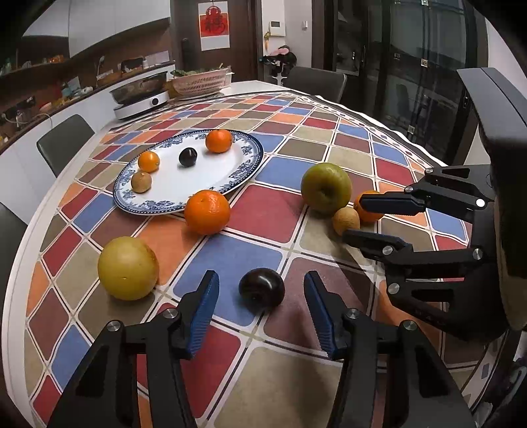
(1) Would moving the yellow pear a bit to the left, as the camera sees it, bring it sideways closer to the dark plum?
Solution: No.
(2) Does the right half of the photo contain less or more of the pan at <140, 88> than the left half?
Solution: Less.
